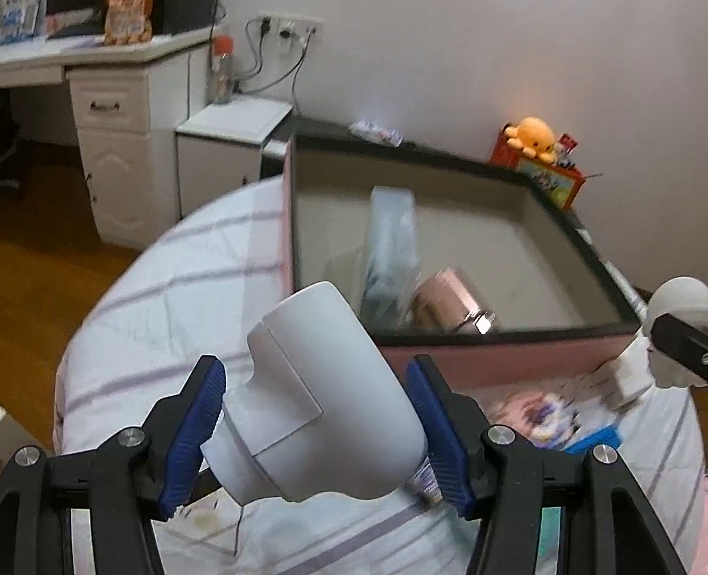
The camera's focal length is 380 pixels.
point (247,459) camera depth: 3 in
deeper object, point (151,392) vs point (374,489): Point (151,392)
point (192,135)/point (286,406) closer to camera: Point (286,406)
